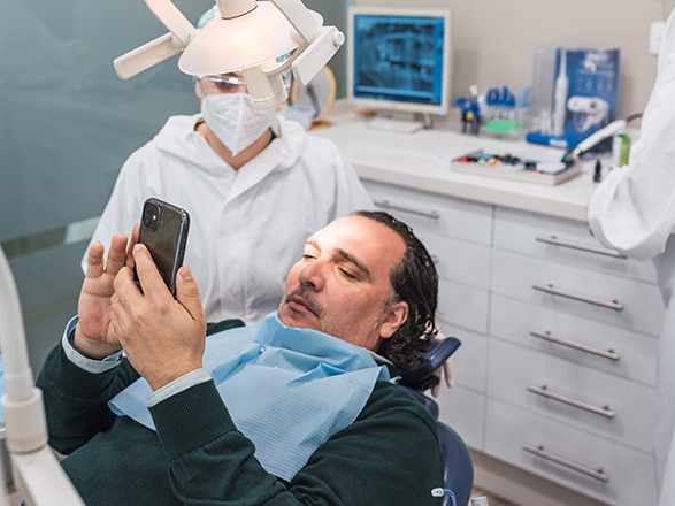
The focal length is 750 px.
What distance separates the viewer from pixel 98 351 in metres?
1.20

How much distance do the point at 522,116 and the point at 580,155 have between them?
33 centimetres

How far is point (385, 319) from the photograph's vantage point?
4.91ft

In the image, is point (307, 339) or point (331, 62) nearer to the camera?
point (307, 339)

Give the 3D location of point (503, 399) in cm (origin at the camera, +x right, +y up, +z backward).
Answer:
(51, -46, -233)

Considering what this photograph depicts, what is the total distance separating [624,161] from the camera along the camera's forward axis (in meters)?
2.16

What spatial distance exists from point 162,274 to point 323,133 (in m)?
1.92

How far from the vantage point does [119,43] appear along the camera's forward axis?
2.30 metres

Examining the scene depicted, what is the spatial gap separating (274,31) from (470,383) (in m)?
1.71

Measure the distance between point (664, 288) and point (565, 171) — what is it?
0.59 meters

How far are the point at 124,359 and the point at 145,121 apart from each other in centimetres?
127

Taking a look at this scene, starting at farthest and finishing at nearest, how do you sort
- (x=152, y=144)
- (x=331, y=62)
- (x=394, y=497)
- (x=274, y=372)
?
1. (x=331, y=62)
2. (x=152, y=144)
3. (x=274, y=372)
4. (x=394, y=497)

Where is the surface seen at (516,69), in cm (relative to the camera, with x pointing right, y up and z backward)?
(68, 69, -283)

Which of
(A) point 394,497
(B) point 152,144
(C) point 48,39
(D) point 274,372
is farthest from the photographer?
(C) point 48,39

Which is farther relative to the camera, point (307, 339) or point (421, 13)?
point (421, 13)

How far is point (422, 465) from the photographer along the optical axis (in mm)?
1150

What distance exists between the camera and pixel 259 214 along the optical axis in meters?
1.74

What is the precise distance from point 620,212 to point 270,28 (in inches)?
41.1

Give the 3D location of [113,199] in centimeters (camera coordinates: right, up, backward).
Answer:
(-52, 12, -173)

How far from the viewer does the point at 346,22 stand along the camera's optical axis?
3.21 meters

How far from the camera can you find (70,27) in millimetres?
2206

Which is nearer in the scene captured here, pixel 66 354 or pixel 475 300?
pixel 66 354

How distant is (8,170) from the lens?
2172mm
